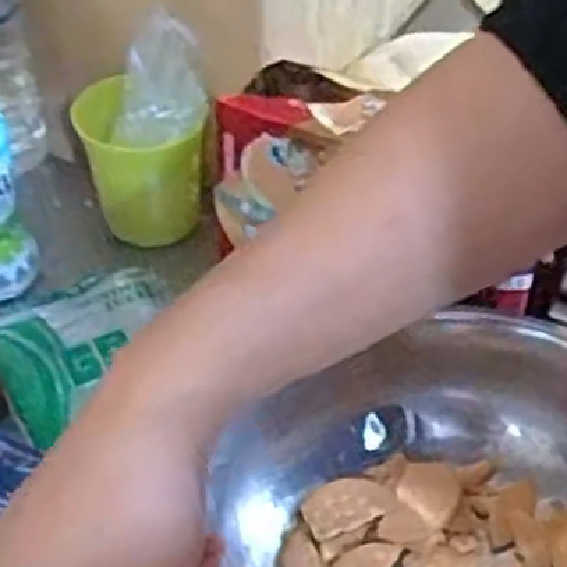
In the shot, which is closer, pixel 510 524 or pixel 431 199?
pixel 431 199

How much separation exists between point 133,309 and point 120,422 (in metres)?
0.275

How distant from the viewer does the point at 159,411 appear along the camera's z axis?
33.5 centimetres

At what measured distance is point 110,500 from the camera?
1.092 ft

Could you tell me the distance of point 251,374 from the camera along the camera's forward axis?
0.342m

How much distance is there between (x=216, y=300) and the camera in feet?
1.100

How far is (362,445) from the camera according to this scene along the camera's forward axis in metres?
0.561

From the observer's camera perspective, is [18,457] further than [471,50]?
Yes

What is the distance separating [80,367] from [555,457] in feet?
0.854

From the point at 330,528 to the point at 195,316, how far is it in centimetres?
22.6

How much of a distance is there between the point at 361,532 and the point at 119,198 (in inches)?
10.58

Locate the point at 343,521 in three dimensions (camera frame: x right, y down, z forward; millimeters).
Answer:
(31, 122, 525)

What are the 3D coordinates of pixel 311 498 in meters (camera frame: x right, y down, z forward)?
(0.015, 0.111, 0.534)

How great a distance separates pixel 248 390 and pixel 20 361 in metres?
0.279

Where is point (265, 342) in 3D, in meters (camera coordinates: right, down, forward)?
(-0.005, 0.019, 0.339)

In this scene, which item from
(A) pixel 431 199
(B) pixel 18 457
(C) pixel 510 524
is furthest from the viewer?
(C) pixel 510 524

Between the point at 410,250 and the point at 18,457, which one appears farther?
the point at 18,457

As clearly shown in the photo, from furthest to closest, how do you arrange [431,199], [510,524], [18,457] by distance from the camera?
[510,524] > [18,457] > [431,199]

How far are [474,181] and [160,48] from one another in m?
0.325

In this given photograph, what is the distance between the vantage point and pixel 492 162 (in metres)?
0.333

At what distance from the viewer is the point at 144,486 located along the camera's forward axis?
334mm

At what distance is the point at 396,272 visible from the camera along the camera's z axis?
0.342m

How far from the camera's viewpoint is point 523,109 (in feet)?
1.076
